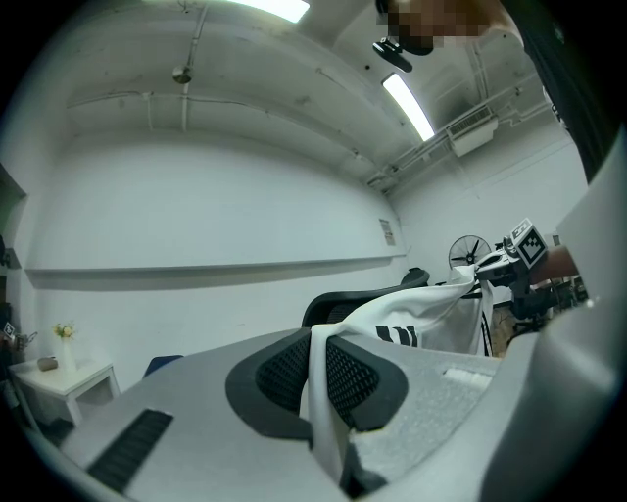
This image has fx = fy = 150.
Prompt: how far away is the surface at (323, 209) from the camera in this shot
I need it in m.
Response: About 1.93 meters.

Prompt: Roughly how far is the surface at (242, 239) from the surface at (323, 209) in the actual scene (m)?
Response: About 1.13 meters.

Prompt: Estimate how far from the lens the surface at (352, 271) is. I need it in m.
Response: About 2.02 meters.

